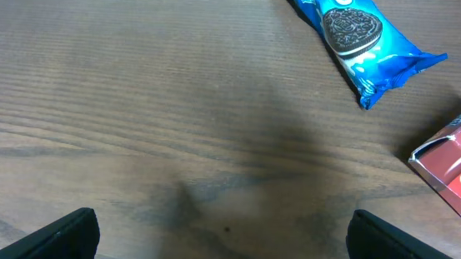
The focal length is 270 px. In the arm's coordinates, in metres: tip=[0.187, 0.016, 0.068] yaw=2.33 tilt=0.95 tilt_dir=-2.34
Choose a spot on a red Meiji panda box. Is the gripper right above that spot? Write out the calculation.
Red Meiji panda box: pixel (447, 160)
Spot straight below the gripper: (226, 244)
Gap right in the image ≈ 0.122 m
Gap up in the image ≈ 0.039 m
Image right, in the arm's axes = (cos(yaw), sin(yaw)) = (cos(2.33), sin(2.33)) = (-0.688, 0.725)
Image up, in the arm's axes = (-sin(yaw), cos(yaw)) = (-0.725, -0.688)
Move = gap right × image right + gap up × image up = 0.122 × (-0.688, 0.725) + 0.039 × (-0.725, -0.688) = (-0.112, 0.062) m
Goal = tip + move = (0.187, 0.016) + (-0.112, 0.062) = (0.075, 0.078) m
Distance to move = √((-0.112)² + 0.062²) = 0.128 m
Lined up (within 0.02 m)? 0.128 ≥ 0.02, so no
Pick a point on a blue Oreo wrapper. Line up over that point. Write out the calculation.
Blue Oreo wrapper: pixel (380, 59)
Spot straight below the gripper: (226, 244)
Gap right in the image ≈ 0.106 m
Gap up in the image ≈ 0.112 m
Image right, in the arm's axes = (cos(yaw), sin(yaw)) = (cos(2.33), sin(2.33)) = (-0.688, 0.725)
Image up, in the arm's axes = (-sin(yaw), cos(yaw)) = (-0.725, -0.688)
Move = gap right × image right + gap up × image up = 0.106 × (-0.688, 0.725) + 0.112 × (-0.725, -0.688) = (-0.154, 0.000) m
Goal = tip + move = (0.187, 0.016) + (-0.154, 0.000) = (0.033, 0.016) m
Distance to move = √((-0.154)² + 0.000²) = 0.154 m
Lined up already (within 0.02 m)? 0.154 ≥ 0.02, so no
